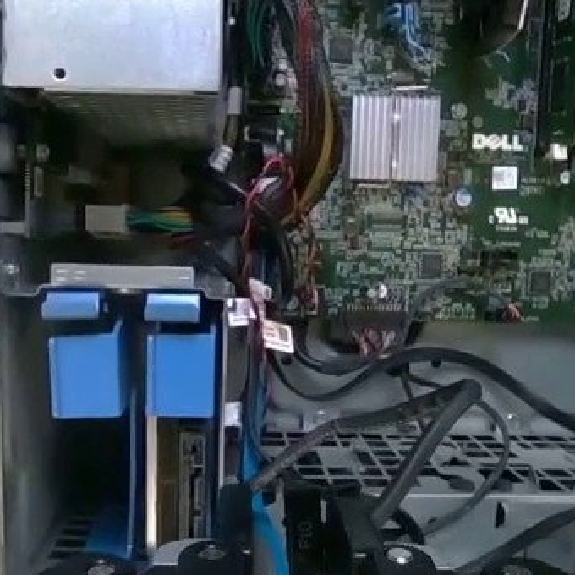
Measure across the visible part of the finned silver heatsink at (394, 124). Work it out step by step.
Physical span ~ 4.4 cm
Edges: (394, 92), (394, 181)
Span in pixels = 181 - 92 = 89 px
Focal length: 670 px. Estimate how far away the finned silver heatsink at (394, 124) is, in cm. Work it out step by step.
Depth = focal length * physical span / span in pixels = 670 * 4.4 / 89 = 33.1 cm
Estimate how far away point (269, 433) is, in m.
0.352
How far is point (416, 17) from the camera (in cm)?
33.1
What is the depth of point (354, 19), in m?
0.329
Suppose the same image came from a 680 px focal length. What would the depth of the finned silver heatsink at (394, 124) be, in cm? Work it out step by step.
Depth = focal length * physical span / span in pixels = 680 * 4.4 / 89 = 33.6 cm
